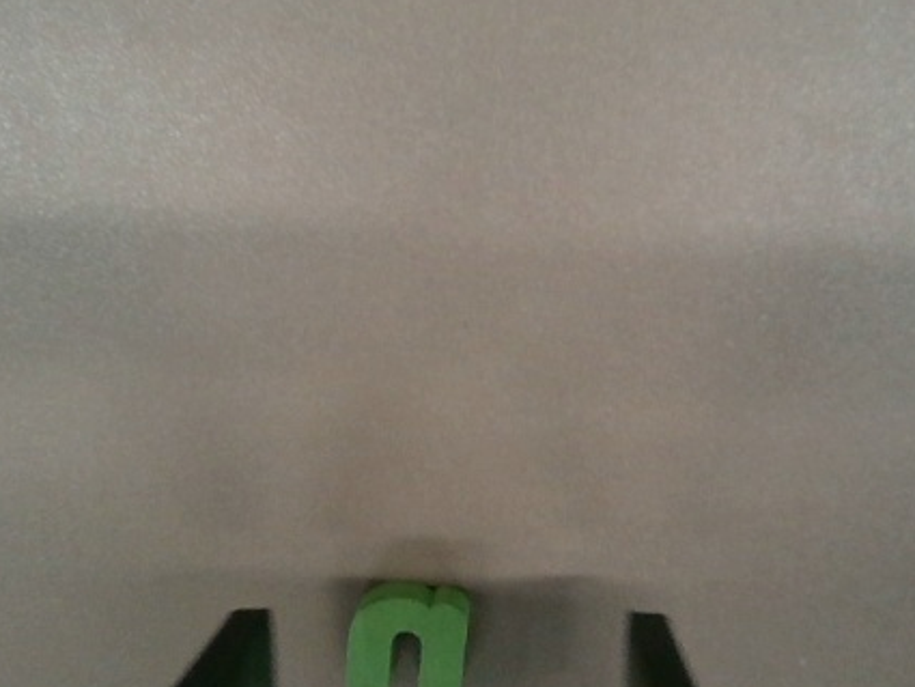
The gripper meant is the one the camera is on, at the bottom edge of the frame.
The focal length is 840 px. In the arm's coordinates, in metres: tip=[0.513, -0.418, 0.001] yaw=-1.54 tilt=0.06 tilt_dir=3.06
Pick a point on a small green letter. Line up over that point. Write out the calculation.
Small green letter: pixel (433, 612)
Going straight down, the gripper lands at: (447, 677)
Offset right in the image ≈ -0.003 m
Offset up in the image ≈ 0.013 m
Image right, in the arm's axes = (cos(yaw), sin(yaw)) = (cos(-1.54), sin(-1.54)) = (0.031, -1.000)
Image up, in the arm's axes = (-sin(yaw), cos(yaw)) = (1.000, 0.031)
Move = offset right * image right + offset up * image up = -0.003 * (0.031, -1.000) + 0.013 * (1.000, 0.031) = (0.013, 0.003) m
Target = tip + move = (0.513, -0.418) + (0.013, 0.003) = (0.526, -0.415) m
Length of the move = sqrt(0.013^2 + 0.003^2) = 0.013 m
Lined up before the move (within 0.02 m)? 0.013 < 0.02, so yes
